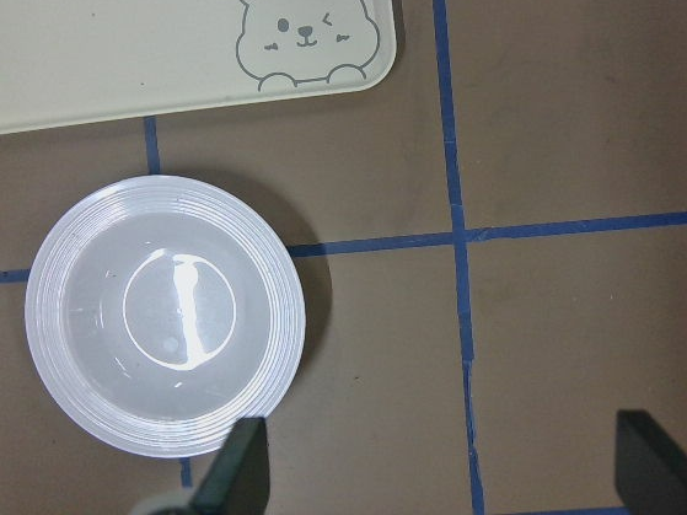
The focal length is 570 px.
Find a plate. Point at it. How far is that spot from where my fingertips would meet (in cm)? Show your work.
Where the fingertips would meet: at (437, 425), depth ≈ 16.0 cm
Plate: at (162, 316), depth ≈ 47.9 cm
Forward = object depth - fingertip depth = 47.9 - 16.0 = 31.9 cm
Right of the fingertips ≈ -20.7 cm
Down from the fingertips ≈ 2.3 cm
Distance = √(forward² + right² + down²) = √(31.9² + (-20.7)² + 2.3²) = 38.1 cm
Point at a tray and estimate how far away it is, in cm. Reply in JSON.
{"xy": [122, 25], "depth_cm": 46.5}
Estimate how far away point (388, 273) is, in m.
0.473
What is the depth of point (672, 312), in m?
0.466
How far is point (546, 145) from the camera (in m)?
0.460
